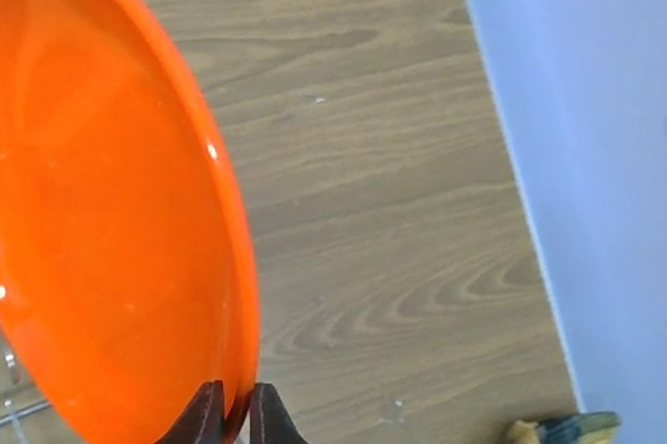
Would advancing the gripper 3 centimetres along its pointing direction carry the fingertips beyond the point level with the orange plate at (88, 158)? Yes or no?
no
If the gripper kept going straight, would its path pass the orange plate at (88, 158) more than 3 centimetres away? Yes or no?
yes
